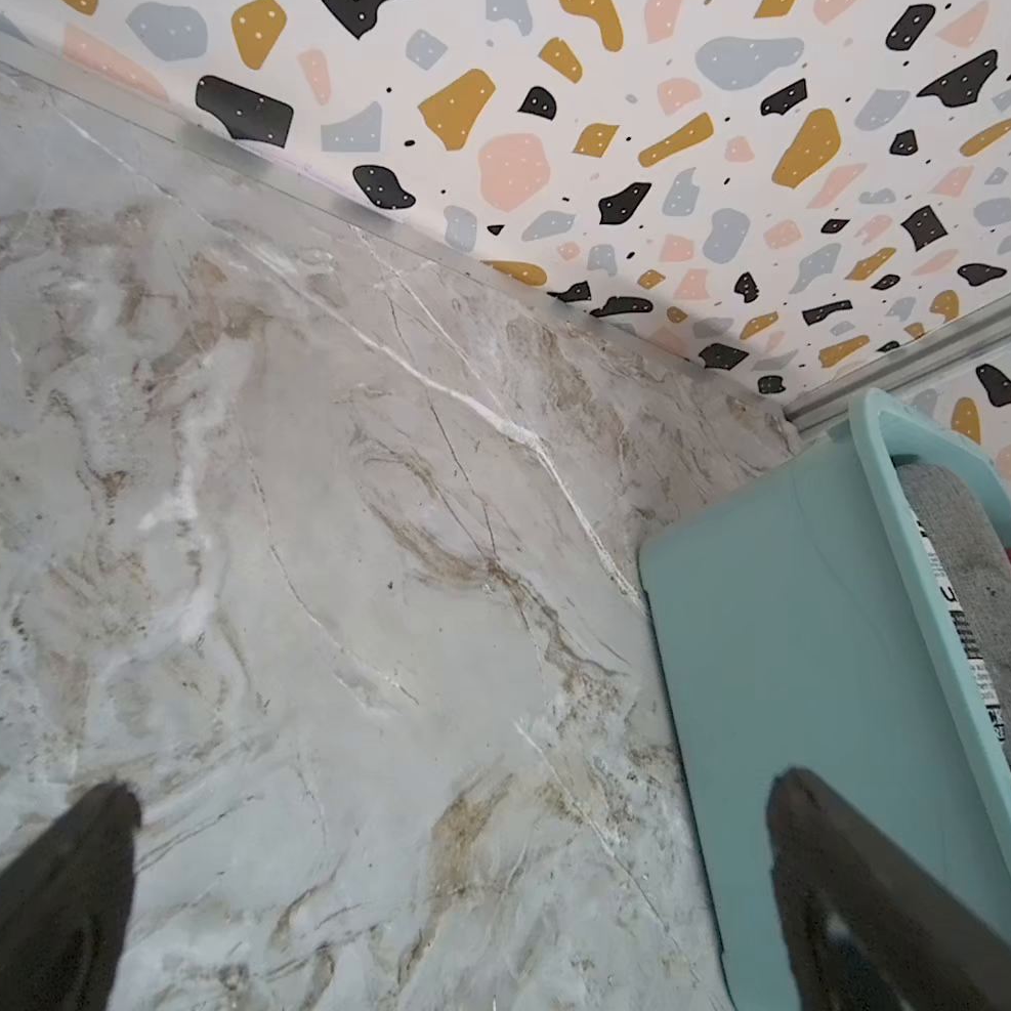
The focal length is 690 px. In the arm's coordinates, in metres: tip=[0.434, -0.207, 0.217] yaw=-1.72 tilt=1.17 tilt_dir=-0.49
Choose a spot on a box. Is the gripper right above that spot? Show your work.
Box: pixel (785, 631)
Spot straight below the gripper: (81, 868)
Error right in the image ≈ 0.301 m
Error up in the image ≈ 0.104 m
Image right, in the arm's axes = (cos(yaw), sin(yaw)) = (cos(-1.72), sin(-1.72)) = (-0.149, -0.989)
Image up, in the arm's axes = (-sin(yaw), cos(yaw)) = (0.989, -0.149)
Move = error right × image right + error up × image up = 0.301 × (-0.149, -0.989) + 0.104 × (0.989, -0.149) = (0.058, -0.313) m
New position = tip + move = (0.434, -0.207) + (0.058, -0.313) = (0.492, -0.520) m
Distance to move = √(0.058² + (-0.313)²) = 0.318 m
Lined up (within 0.02 m)? 0.318 ≥ 0.02, so no
